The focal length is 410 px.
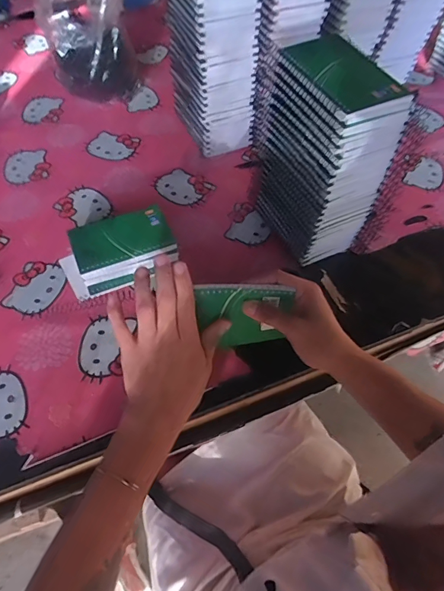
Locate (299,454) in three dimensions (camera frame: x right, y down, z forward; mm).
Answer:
(104, 216, 565)

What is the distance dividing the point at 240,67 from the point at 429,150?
1.264ft

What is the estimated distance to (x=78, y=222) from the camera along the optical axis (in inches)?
24.35

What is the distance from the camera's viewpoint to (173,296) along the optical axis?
411mm

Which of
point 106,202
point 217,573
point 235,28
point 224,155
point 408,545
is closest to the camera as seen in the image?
point 408,545

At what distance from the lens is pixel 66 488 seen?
0.460 meters

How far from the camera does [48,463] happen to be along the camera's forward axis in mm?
434

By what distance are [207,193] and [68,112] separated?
0.338m

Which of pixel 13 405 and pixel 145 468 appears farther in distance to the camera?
pixel 13 405

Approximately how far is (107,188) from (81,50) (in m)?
0.230

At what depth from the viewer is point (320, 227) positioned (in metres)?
0.514

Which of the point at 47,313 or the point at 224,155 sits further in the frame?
the point at 224,155

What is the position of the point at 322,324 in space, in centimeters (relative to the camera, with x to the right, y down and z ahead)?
(10.7, 3.0, 44.0)

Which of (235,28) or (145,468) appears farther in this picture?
(235,28)

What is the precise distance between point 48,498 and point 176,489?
8.19 inches

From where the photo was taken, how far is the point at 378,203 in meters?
0.527

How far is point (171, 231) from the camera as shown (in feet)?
1.876

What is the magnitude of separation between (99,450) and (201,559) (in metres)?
0.210

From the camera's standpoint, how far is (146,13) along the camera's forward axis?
955 millimetres

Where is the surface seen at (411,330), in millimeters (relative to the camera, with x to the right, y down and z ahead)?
(252, 46, 555)

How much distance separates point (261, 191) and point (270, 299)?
0.721ft

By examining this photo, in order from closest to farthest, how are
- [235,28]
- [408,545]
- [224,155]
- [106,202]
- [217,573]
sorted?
1. [408,545]
2. [217,573]
3. [235,28]
4. [106,202]
5. [224,155]

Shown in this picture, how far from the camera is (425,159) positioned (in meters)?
0.744
